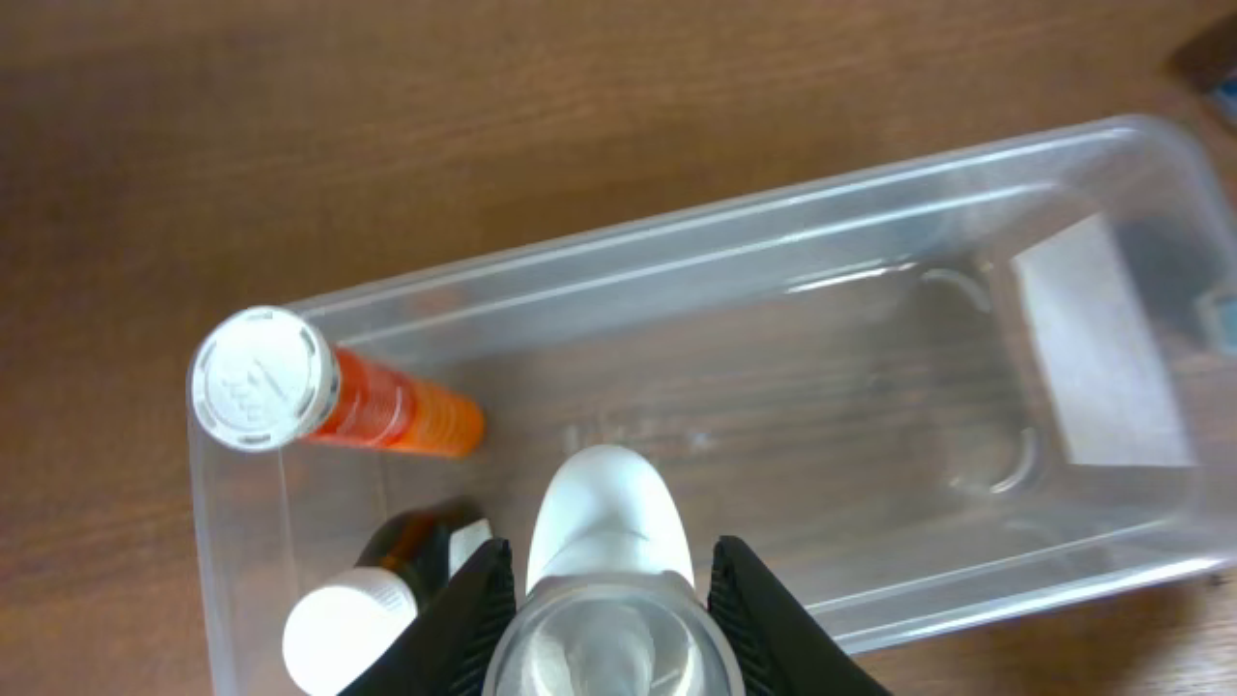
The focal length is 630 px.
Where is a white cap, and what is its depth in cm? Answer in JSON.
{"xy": [263, 387], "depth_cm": 14.8}
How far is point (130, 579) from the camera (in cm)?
28.3
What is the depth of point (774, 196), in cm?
19.4
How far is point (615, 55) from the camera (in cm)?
31.8
